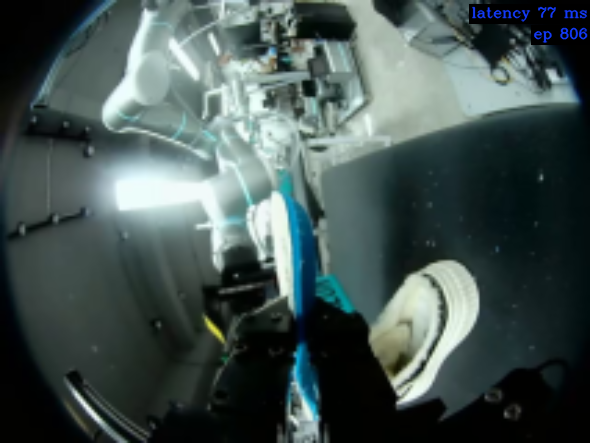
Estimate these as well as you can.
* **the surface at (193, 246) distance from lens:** 14.0 feet.
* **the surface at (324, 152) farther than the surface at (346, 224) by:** 2.7 feet.
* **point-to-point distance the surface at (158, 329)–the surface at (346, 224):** 11.3 feet.
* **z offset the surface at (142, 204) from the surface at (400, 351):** 4.6 feet.
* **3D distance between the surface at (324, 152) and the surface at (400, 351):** 4.4 feet.
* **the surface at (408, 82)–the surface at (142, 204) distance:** 8.7 feet.
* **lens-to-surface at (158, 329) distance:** 7.2 feet.
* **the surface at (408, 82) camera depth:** 2.8 feet.
